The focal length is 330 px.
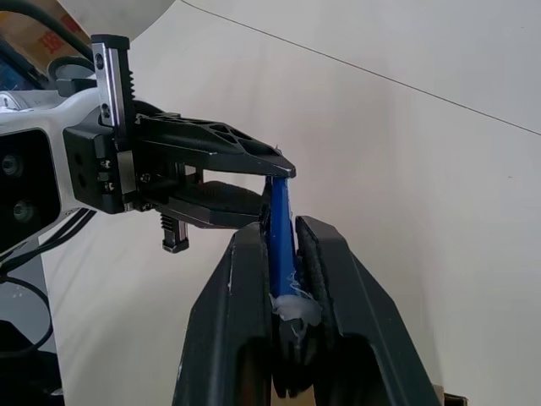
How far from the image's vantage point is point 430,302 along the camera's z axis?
0.198 m

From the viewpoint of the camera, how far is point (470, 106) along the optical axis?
256 millimetres

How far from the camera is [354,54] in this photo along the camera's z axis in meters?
0.344

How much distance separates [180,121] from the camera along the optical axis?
13.9cm

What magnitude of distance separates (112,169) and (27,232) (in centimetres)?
4.0

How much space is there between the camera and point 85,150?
0.135 meters

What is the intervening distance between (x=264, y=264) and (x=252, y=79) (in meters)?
0.372

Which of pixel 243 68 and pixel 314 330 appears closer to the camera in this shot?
pixel 314 330

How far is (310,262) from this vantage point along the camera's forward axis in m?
0.073

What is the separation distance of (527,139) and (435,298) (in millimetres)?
130

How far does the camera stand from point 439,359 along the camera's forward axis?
0.595ft

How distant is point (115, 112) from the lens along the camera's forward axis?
13.7cm

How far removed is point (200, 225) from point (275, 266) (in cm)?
7.5

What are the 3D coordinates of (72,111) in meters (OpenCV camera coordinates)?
(-0.084, -0.040, 0.144)

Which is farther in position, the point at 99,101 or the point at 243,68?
the point at 243,68

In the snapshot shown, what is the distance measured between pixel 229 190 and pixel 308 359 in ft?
0.329

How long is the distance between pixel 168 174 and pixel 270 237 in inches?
3.28

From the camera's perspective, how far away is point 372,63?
1.067 ft

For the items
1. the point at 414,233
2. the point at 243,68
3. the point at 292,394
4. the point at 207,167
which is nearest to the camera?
the point at 292,394

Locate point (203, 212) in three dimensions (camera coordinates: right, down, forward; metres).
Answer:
(-0.025, 0.004, 0.138)

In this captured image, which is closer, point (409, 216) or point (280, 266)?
point (280, 266)

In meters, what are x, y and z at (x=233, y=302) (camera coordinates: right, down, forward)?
(-0.006, 0.018, 0.060)

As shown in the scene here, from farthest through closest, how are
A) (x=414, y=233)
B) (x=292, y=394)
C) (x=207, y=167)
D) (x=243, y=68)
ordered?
(x=243, y=68) → (x=414, y=233) → (x=207, y=167) → (x=292, y=394)
